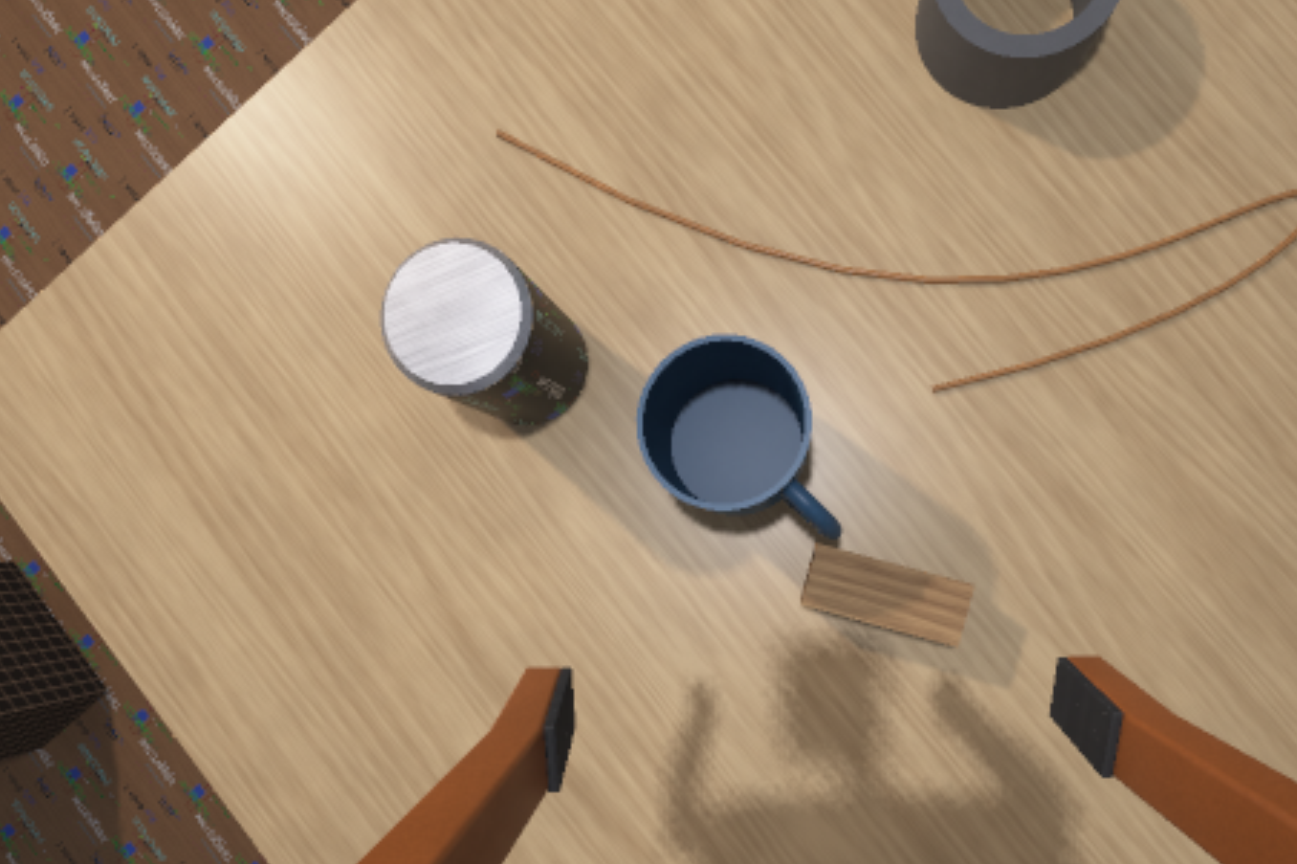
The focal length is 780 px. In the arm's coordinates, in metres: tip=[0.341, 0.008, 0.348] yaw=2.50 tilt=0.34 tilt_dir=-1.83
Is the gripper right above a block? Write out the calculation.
Block: pixel (888, 595)
Where the gripper would land: (797, 588)
Error right in the picture: about 0.048 m
Error up in the picture: about -0.003 m
Picture right, in the arm's axes = (cos(yaw), sin(yaw)) = (cos(2.50), sin(2.50)) = (-0.801, 0.598)
Picture up, in the arm's axes = (-sin(yaw), cos(yaw)) = (-0.598, -0.801)
Move = error right * picture right + error up * picture up = 0.048 * (-0.801, 0.598) + (-0.003) * (-0.598, -0.801) = (-0.037, 0.031) m
Target = tip + move = (0.341, 0.008) + (-0.037, 0.031) = (0.304, 0.039) m
Distance to move = sqrt((-0.037)^2 + 0.031^2) = 0.048 m
Lined up (within 0.02 m)? 0.048 >= 0.02, so no
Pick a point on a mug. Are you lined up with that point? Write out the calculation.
Mug: pixel (730, 429)
Where the gripper would land: (797, 588)
Error right in the picture: about -0.038 m
Error up in the picture: about 0.093 m
Picture right, in the arm's axes = (cos(yaw), sin(yaw)) = (cos(2.50), sin(2.50)) = (-0.801, 0.598)
Picture up, in the arm's axes = (-sin(yaw), cos(yaw)) = (-0.598, -0.801)
Move = error right * picture right + error up * picture up = -0.038 * (-0.801, 0.598) + 0.093 * (-0.598, -0.801) = (-0.025, -0.097) m
Target = tip + move = (0.341, 0.008) + (-0.025, -0.097) = (0.316, -0.089) m
Distance to move = sqrt((-0.025)^2 + (-0.097)^2) = 0.100 m
Lined up (within 0.02 m)? 0.100 >= 0.02, so no
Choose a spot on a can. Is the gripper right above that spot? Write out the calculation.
Can: pixel (483, 334)
Where the gripper would land: (797, 588)
Error right in the picture: about -0.144 m
Error up in the picture: about 0.124 m
Picture right, in the arm's axes = (cos(yaw), sin(yaw)) = (cos(2.50), sin(2.50)) = (-0.801, 0.598)
Picture up, in the arm's axes = (-sin(yaw), cos(yaw)) = (-0.598, -0.801)
Move = error right * picture right + error up * picture up = -0.144 * (-0.801, 0.598) + 0.124 * (-0.598, -0.801) = (0.041, -0.185) m
Target = tip + move = (0.341, 0.008) + (0.041, -0.185) = (0.382, -0.177) m
Distance to move = sqrt(0.041^2 + (-0.185)^2) = 0.189 m
Lined up (within 0.02 m)? 0.189 >= 0.02, so no
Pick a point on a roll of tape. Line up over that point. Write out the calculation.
Roll of tape: pixel (1002, 58)
Where the gripper would land: (797, 588)
Error right in the picture: about 0.108 m
Error up in the picture: about 0.274 m
Picture right, in the arm's axes = (cos(yaw), sin(yaw)) = (cos(2.50), sin(2.50)) = (-0.801, 0.598)
Picture up, in the arm's axes = (-sin(yaw), cos(yaw)) = (-0.598, -0.801)
Move = error right * picture right + error up * picture up = 0.108 * (-0.801, 0.598) + 0.274 * (-0.598, -0.801) = (-0.250, -0.155) m
Target = tip + move = (0.341, 0.008) + (-0.250, -0.155) = (0.091, -0.147) m
Distance to move = sqrt((-0.250)^2 + (-0.155)^2) = 0.294 m
Lined up to begin with (within 0.02 m)? 0.294 >= 0.02, so no
